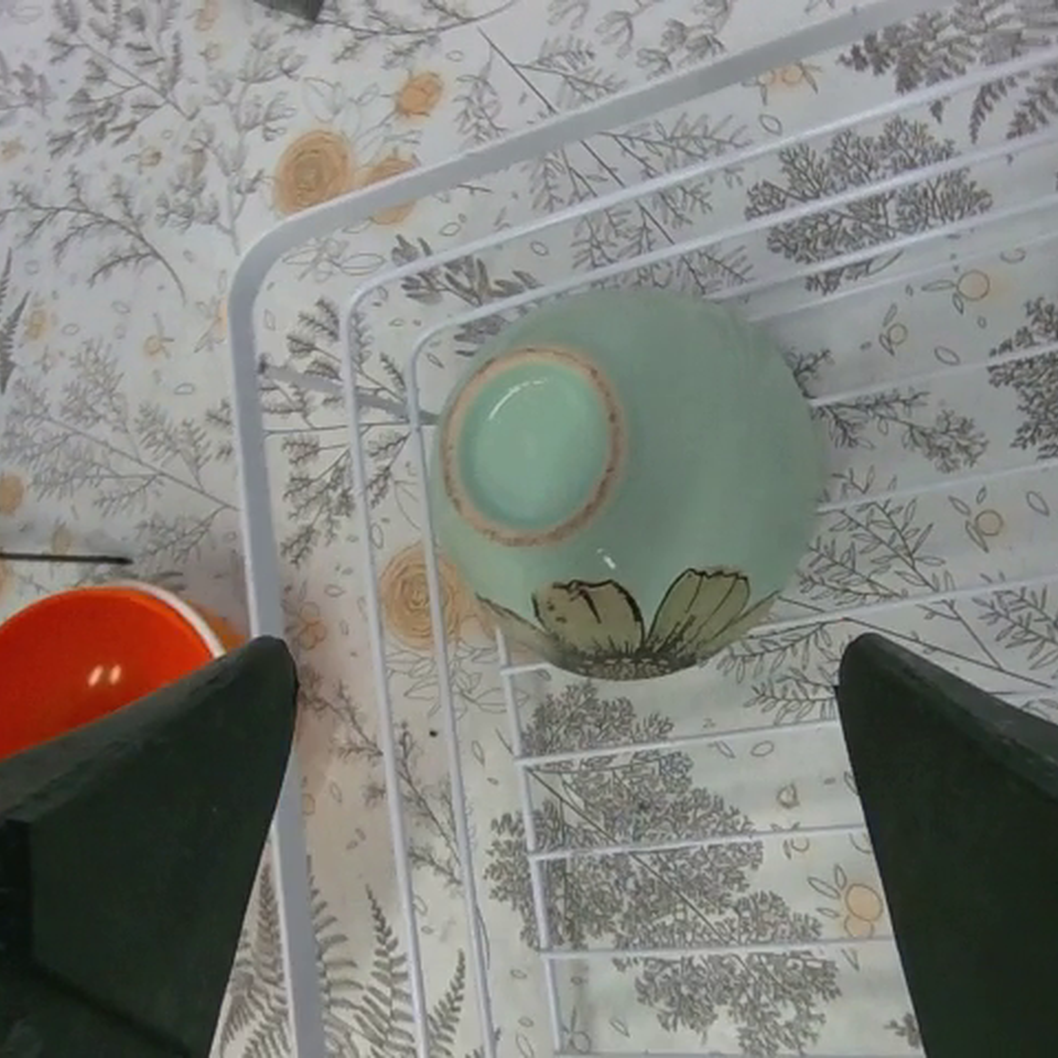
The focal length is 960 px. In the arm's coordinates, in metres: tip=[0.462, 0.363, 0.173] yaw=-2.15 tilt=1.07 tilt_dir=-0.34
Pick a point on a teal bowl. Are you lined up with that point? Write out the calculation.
Teal bowl: at (629, 441)
Where the gripper would land if lowered vertically: (776, 666)
Gap right in the picture: about -0.016 m
Gap up in the picture: about 0.053 m
Picture right, in the arm's axes = (cos(yaw), sin(yaw)) = (cos(-2.15), sin(-2.15)) = (-0.547, -0.837)
Picture up, in the arm's axes = (-sin(yaw), cos(yaw)) = (0.837, -0.547)
Move = gap right * picture right + gap up * picture up = -0.016 * (-0.547, -0.837) + 0.053 * (0.837, -0.547) = (0.053, -0.016) m
Goal = tip + move = (0.462, 0.363) + (0.053, -0.016) = (0.515, 0.347) m
Distance to move = sqrt(0.053^2 + (-0.016)^2) = 0.055 m
Lined up (within 0.02 m)? 0.055 >= 0.02, so no
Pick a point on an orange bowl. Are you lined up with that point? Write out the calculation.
Orange bowl: at (98, 644)
Where the gripper would land if lowered vertically: (776, 666)
Gap right in the picture: about -0.233 m
Gap up in the picture: about 0.009 m
Picture right, in the arm's axes = (cos(yaw), sin(yaw)) = (cos(-2.15), sin(-2.15)) = (-0.547, -0.837)
Picture up, in the arm's axes = (-sin(yaw), cos(yaw)) = (0.837, -0.547)
Move = gap right * picture right + gap up * picture up = -0.233 * (-0.547, -0.837) + 0.009 * (0.837, -0.547) = (0.135, 0.190) m
Goal = tip + move = (0.462, 0.363) + (0.135, 0.190) = (0.597, 0.553) m
Distance to move = sqrt(0.135^2 + 0.190^2) = 0.233 m
Lined up (within 0.02 m)? 0.233 >= 0.02, so no
